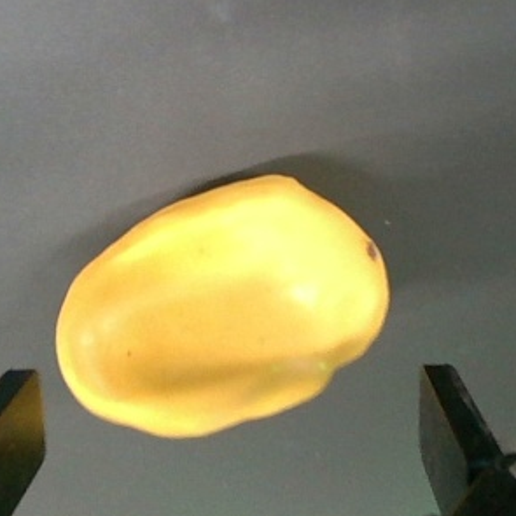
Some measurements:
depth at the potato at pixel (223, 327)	0.157 metres.
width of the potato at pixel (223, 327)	0.057 metres.
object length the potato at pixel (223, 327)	0.082 metres.
